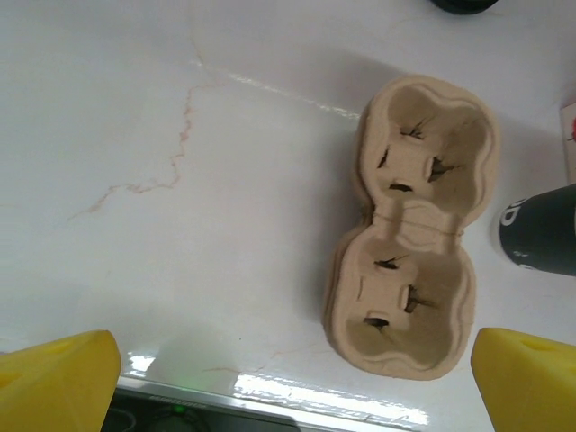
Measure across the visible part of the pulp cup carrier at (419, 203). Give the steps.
Real size ≈ 21.2 cm
Endpoints: (386, 375), (444, 81)
Apparent size = √((444 - 386)² + (375 - 81)²) = 300 px
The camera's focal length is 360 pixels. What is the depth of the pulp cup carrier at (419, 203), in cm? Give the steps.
Distance from the camera = focal length · real size / apparent size = 360 · 21.2 / 300 = 25.4 cm
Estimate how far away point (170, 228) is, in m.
0.285
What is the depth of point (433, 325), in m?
0.266
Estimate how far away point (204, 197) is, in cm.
29.2
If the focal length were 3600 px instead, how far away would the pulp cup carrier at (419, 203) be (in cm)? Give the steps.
Distance from the camera = focal length · real size / apparent size = 3600 · 21.2 / 300 = 254.4 cm
